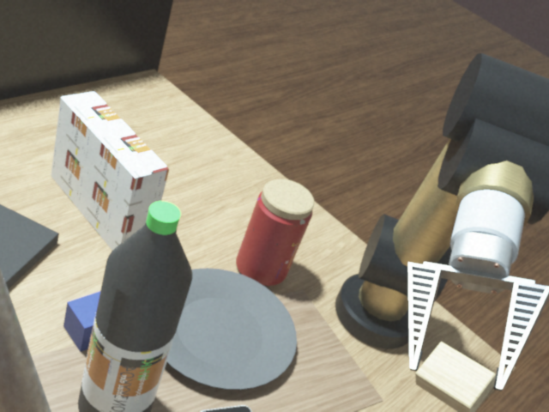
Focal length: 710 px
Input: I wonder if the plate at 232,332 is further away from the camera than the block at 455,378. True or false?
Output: true
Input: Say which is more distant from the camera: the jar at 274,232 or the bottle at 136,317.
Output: the jar
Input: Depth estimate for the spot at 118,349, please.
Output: approximately 72.9 centimeters
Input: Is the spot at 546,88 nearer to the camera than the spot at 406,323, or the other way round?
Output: the spot at 546,88
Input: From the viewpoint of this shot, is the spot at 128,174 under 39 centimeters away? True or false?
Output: false
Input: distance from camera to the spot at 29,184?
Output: approximately 111.0 centimeters
